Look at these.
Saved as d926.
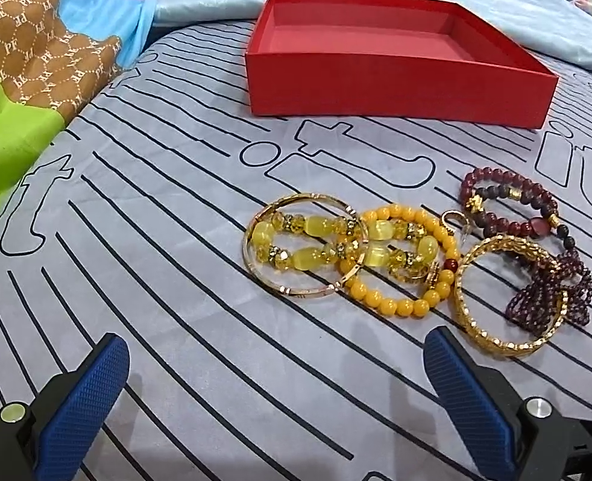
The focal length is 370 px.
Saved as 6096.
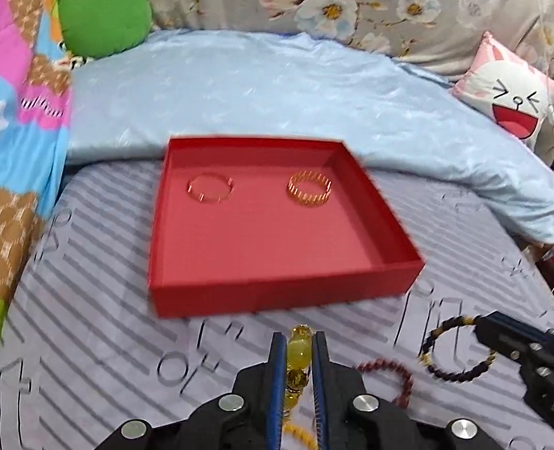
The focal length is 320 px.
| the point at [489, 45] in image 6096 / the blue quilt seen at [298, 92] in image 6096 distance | 919mm |
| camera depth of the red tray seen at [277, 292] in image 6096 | 252mm |
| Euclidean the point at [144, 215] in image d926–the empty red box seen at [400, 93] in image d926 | 186mm |
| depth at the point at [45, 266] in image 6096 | 268mm |
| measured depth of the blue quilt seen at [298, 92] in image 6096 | 612mm |
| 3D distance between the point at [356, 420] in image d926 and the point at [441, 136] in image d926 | 198mm |
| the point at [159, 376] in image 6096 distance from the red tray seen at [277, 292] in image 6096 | 117mm |
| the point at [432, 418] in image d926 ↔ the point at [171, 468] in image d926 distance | 98mm |
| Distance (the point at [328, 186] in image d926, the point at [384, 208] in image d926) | 36mm |
